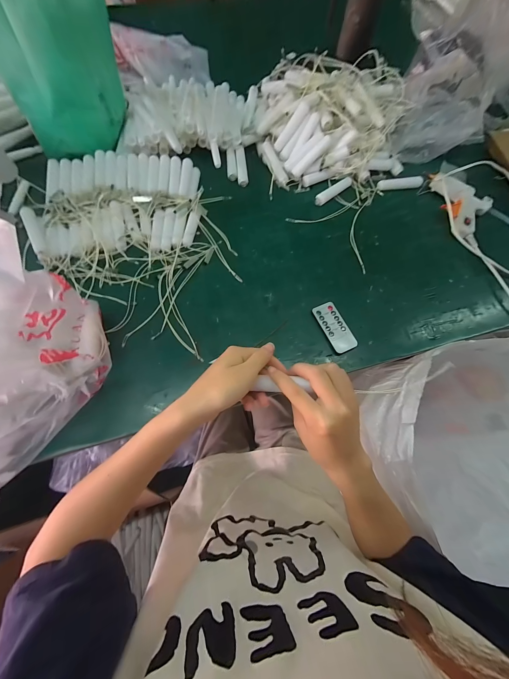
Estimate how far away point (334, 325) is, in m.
0.397
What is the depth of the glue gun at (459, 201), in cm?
48.5
